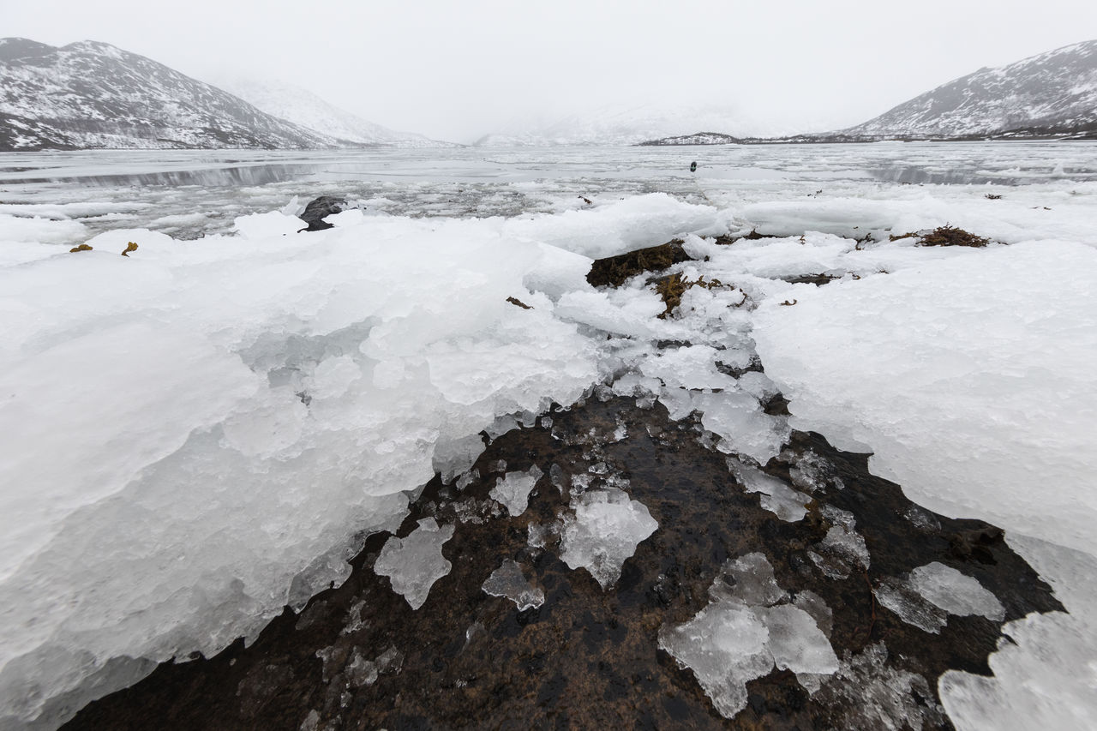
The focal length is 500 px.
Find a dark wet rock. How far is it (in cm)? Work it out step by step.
Location: (637, 264)
Edges: (587, 278), (685, 249)
Span in pixels = √((685 - 587)² + (278 - 249)²) = 102 px
Real span ≈ 40.5 cm
Depth = focal length · real span / span in pixels = 500 · 40.5 / 102 = 198.5 cm
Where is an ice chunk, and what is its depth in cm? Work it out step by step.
Location: (749, 634)
Edges: (662, 648), (829, 620)
Span in pixels = √((829 - 662)² + (648 - 620)²) = 169 px
Real span ≈ 27.3 cm
Depth = focal length · real span / span in pixels = 500 · 27.3 / 169 = 80.8 cm
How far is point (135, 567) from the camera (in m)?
0.823
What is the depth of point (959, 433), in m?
0.981
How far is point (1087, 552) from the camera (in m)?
0.839
